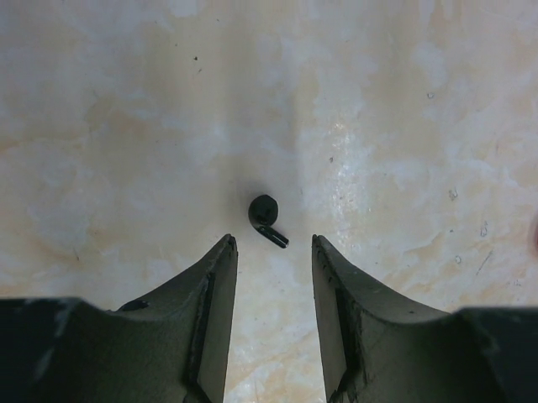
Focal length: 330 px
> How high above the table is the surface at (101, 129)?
0.0 centimeters.
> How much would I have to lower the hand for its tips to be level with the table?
2.9 centimeters.
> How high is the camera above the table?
16.3 centimeters.
